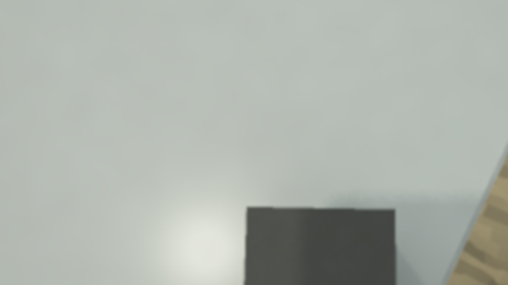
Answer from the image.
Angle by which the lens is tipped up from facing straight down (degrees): 12
